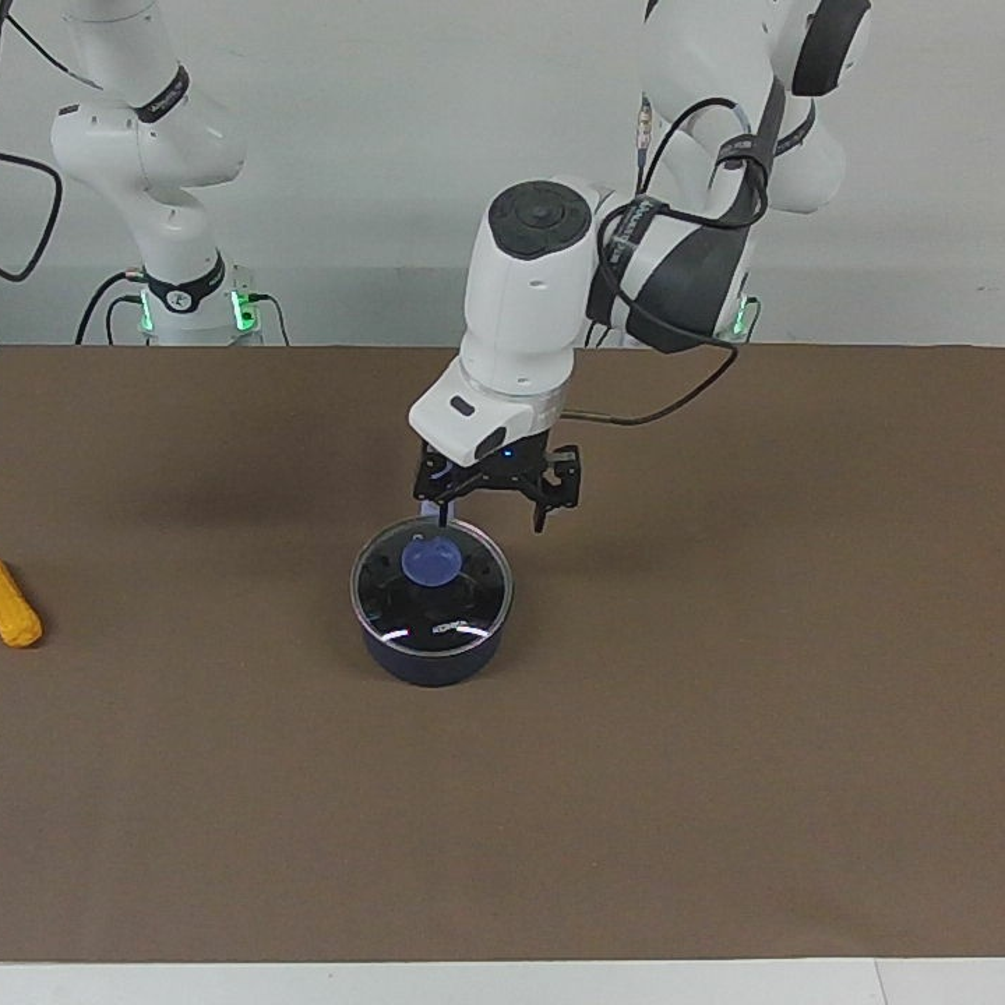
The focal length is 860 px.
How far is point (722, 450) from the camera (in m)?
1.133
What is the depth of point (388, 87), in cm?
158.9
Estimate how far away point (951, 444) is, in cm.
114.1
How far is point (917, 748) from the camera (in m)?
0.898
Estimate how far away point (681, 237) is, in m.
0.605
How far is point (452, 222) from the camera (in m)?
1.832
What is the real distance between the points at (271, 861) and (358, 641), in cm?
24.4
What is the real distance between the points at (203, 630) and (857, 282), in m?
1.733
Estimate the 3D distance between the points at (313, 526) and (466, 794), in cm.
37.4
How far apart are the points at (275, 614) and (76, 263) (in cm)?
127.9
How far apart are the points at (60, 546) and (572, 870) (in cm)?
68.8
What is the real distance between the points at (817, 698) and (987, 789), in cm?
18.0
